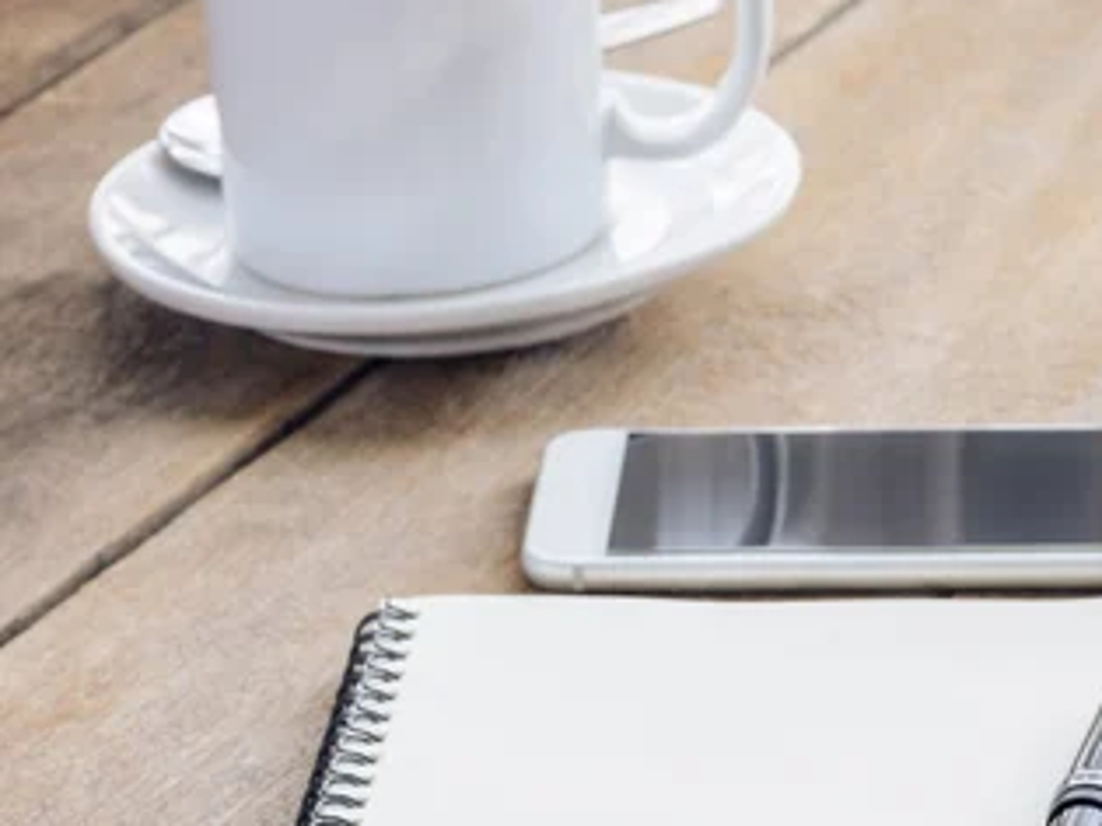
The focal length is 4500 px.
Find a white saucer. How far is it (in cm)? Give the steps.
Pixel: (530, 309)
Opposite edges: (124, 281), (781, 211)
Apparent size = sqrt((781 - 124)^2 + (281 - 211)^2) = 661 px
Physical size ≈ 14.2 cm
Depth = focal length * physical size / apparent size = 4500 * 14.2 / 661 = 96.7 cm
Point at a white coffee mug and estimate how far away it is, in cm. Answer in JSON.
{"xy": [428, 12], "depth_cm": 91.2}
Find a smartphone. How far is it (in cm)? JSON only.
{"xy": [890, 509], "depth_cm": 86.8}
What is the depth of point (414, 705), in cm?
81.3
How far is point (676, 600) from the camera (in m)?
0.846
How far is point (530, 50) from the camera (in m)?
0.926
